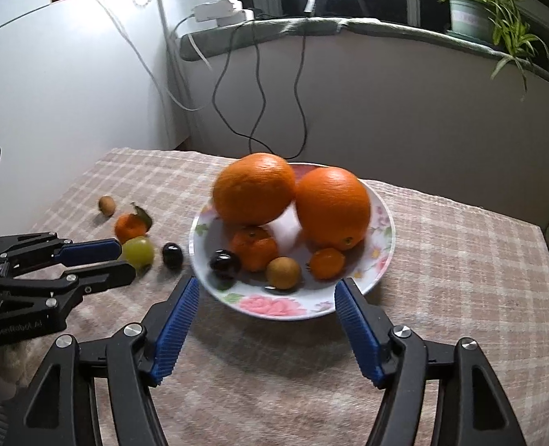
Locate a dark fruit with one point.
x=172, y=253
Let me know whether the green grape is farther from the camera than 14 cm.
Yes.
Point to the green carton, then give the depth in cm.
No green carton in view.
Give the 3D distance separating the flowered plate at x=275, y=305 and pixel x=425, y=325.
12.4 cm.
Give the pixel coordinates of the cloth-covered table.
x=447, y=265
